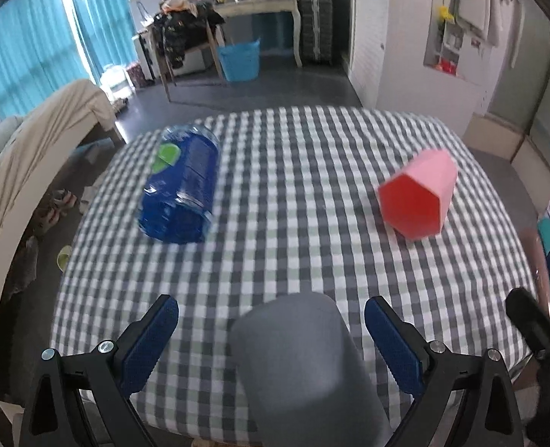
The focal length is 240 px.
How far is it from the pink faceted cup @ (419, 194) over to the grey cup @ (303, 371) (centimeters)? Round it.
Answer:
15
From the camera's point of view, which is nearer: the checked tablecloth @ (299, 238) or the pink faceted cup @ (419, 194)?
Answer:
pink faceted cup
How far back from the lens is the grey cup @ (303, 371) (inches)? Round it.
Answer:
4
